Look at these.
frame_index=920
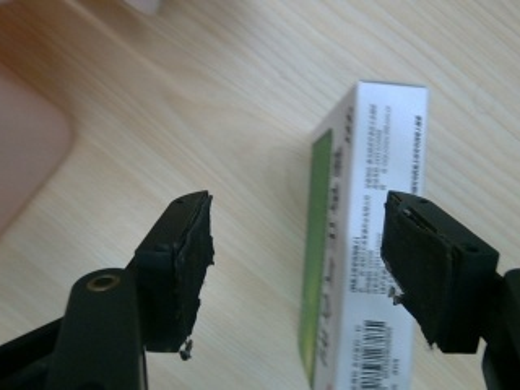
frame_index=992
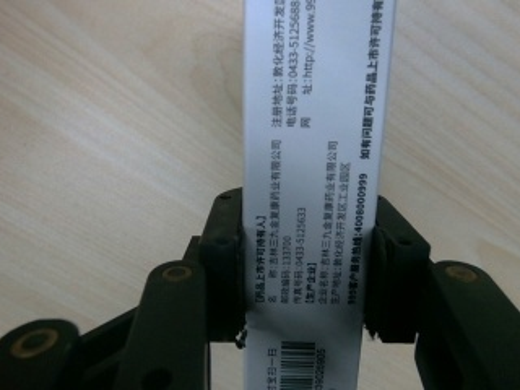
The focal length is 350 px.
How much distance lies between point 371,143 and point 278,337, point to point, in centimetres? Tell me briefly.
5.3 cm or so.
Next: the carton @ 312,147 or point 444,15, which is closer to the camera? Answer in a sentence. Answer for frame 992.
That's the carton @ 312,147.
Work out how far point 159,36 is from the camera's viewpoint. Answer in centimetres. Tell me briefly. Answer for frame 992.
Roughly 15.5 cm.
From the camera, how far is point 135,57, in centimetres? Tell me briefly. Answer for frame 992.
15.7 cm from the camera.
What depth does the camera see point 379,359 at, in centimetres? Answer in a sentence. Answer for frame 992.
The camera is 19.5 cm from point 379,359.
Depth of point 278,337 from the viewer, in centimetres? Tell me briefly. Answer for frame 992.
Looks like 9.0 cm.
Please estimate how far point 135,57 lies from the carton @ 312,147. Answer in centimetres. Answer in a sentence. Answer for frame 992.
I get 11.5 cm.
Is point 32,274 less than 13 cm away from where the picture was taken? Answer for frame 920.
No
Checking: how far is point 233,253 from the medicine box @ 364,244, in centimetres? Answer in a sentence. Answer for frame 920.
They're about 11.2 cm apart.
